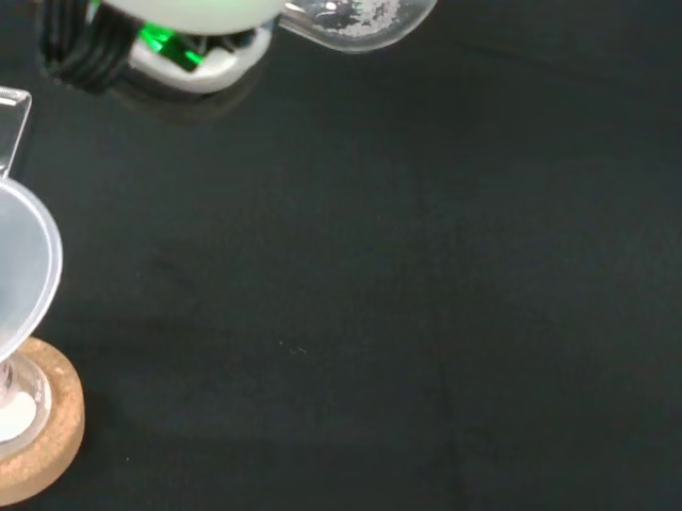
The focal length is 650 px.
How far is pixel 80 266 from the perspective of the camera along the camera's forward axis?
1.329 ft

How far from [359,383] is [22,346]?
19.5cm

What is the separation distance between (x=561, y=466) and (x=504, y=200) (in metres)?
0.224

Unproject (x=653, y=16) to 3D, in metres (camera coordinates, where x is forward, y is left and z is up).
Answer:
(0.819, -0.386, 0.301)

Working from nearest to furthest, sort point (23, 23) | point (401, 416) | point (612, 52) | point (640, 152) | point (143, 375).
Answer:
point (143, 375) < point (401, 416) < point (23, 23) < point (640, 152) < point (612, 52)

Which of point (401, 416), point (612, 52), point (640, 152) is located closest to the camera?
point (401, 416)

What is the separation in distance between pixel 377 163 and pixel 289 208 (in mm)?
96

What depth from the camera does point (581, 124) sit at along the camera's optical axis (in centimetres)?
64.6

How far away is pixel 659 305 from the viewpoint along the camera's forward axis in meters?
0.537

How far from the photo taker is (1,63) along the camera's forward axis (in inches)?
18.63

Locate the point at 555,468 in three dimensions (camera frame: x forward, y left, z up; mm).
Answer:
(425, -137, -138)

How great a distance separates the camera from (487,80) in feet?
2.101

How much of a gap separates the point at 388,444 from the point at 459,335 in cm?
10.1

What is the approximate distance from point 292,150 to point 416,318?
0.166m

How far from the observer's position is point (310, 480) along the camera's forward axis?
37.4cm

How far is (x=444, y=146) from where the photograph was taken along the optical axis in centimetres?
56.9

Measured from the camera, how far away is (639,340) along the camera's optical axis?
0.509 meters

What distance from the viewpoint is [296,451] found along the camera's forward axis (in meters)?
0.381

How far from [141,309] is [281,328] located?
8.8 cm

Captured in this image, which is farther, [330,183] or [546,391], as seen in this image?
[330,183]

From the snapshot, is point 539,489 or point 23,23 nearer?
point 539,489

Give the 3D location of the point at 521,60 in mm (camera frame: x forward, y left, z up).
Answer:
(679, -184, 204)

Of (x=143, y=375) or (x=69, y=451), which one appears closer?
(x=69, y=451)
